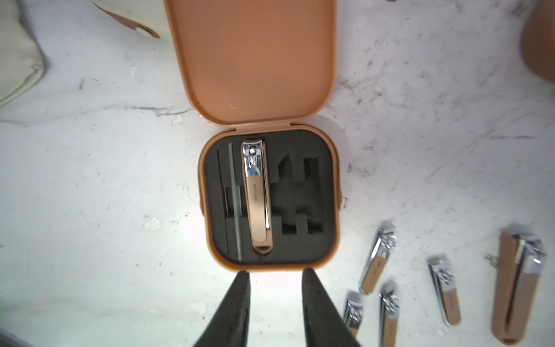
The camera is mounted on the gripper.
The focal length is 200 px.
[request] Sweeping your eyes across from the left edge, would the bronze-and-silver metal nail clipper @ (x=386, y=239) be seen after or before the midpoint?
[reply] after
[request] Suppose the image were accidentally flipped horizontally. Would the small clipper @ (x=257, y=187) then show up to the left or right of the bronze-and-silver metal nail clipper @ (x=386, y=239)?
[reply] right
